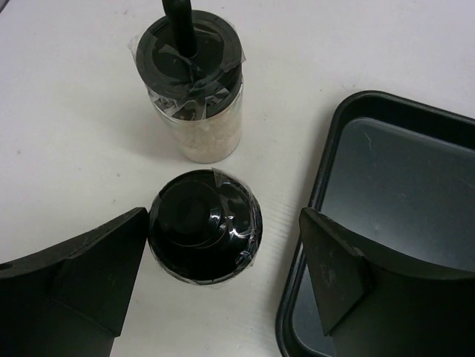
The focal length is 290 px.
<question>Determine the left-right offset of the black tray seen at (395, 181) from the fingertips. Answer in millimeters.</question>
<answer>About 152 millimeters right.</answer>
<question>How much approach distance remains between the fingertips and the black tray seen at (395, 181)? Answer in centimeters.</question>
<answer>Close to 8.3 centimeters.</answer>
